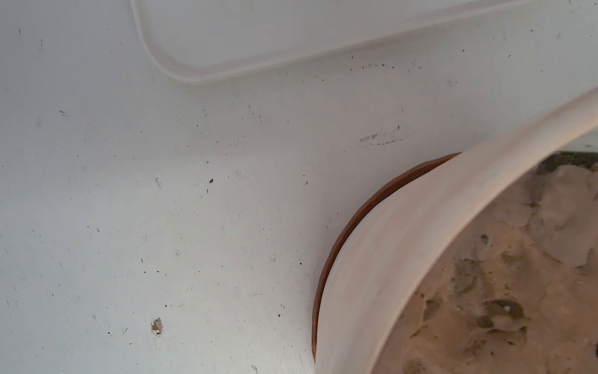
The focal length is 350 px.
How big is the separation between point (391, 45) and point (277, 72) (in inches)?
2.71

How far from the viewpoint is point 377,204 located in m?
0.204

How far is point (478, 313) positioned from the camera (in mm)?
112

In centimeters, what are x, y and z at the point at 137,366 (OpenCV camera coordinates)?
(-10.4, 10.9, 20.8)

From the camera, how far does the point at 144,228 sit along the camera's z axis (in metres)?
0.212

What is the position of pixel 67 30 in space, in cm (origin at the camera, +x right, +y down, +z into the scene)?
(-14.0, -8.6, 21.9)

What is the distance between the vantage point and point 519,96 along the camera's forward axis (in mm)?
220

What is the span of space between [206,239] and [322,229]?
72 millimetres

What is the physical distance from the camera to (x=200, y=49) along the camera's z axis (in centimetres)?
21.6

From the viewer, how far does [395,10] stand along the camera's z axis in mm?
219

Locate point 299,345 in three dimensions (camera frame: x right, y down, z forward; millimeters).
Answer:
(1, 95, 209)

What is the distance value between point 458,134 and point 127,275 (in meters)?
0.219

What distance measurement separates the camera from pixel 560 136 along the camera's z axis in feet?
0.242

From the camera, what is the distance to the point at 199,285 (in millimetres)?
211

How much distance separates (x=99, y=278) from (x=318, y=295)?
0.455ft

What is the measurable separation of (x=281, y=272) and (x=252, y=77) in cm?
11.2

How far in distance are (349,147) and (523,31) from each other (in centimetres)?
11.9

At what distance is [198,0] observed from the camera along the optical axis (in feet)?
0.716
